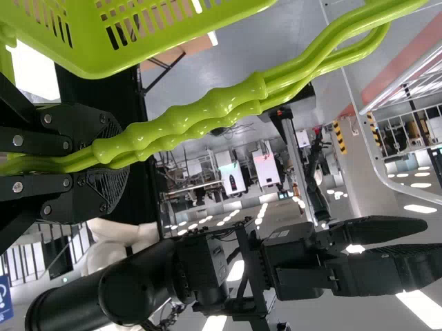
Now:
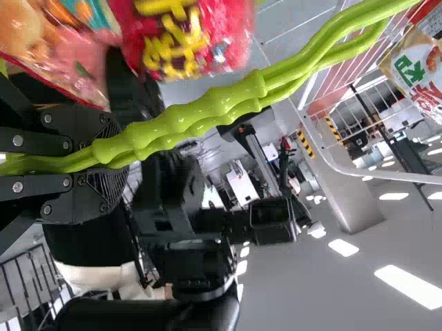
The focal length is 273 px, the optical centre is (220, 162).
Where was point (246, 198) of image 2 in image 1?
[267, 180]
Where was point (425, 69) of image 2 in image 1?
out of view
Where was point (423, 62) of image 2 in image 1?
out of view
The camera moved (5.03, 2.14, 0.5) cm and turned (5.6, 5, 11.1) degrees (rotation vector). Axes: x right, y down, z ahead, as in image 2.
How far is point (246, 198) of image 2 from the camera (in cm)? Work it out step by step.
Same point in image 1: (267, 180)
Lens distortion: small
Without the rotation = (267, 180) rotated by (-5.6, -5, -11.1) degrees = (248, 199)
Parallax in x = 248 − 246 = 2 px, too small to triangulate
Estimated depth ≈ 629.7 cm
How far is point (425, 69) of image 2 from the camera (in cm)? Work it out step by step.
Same point in image 1: out of view, so can't triangulate
Estimated depth ≈ 42.8 cm
